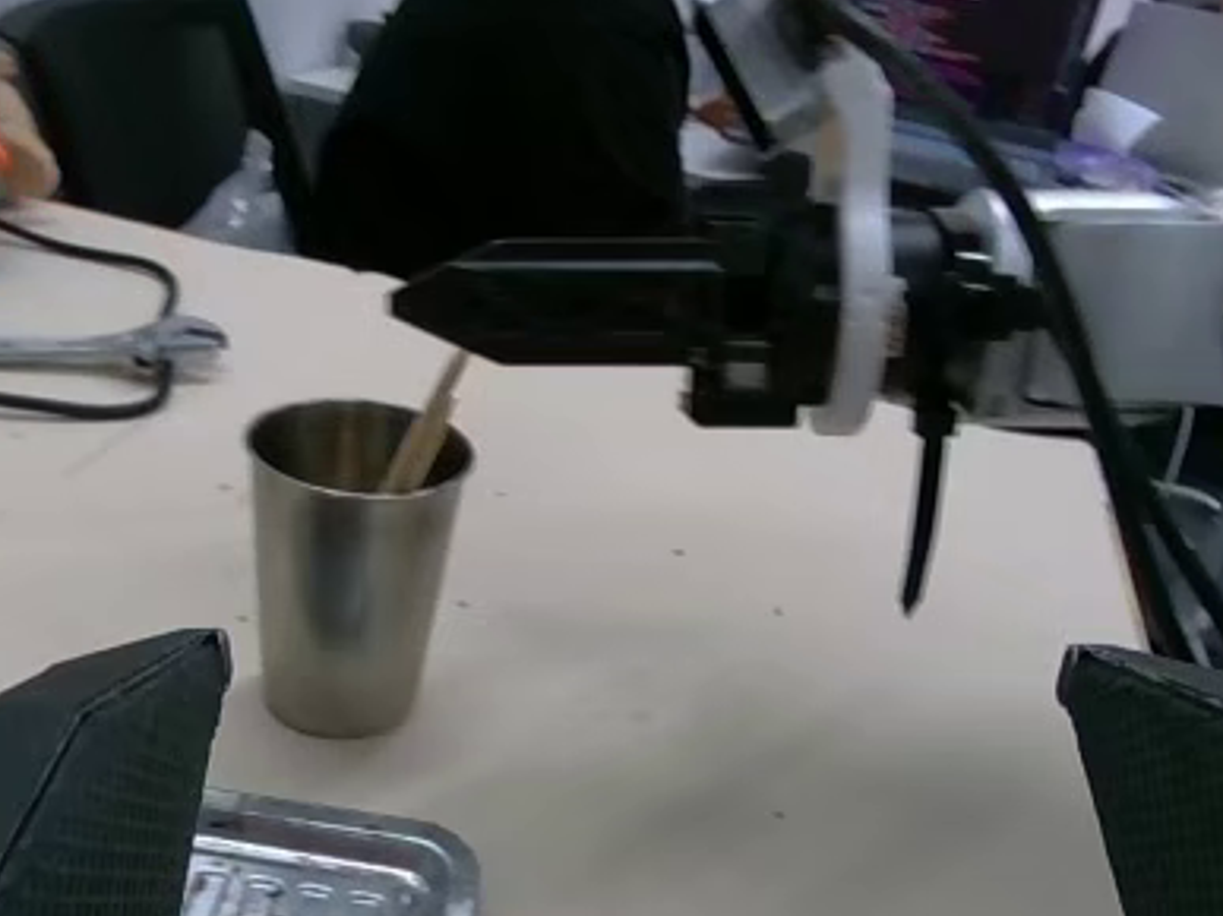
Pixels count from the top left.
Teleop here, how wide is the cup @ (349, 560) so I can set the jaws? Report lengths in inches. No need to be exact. 2 inches
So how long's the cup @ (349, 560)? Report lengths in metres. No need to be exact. 0.10 metres
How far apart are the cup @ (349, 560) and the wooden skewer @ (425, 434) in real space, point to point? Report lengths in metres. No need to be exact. 0.04 metres
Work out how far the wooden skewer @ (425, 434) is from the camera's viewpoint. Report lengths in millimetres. 338 millimetres
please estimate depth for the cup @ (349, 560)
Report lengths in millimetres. 321 millimetres
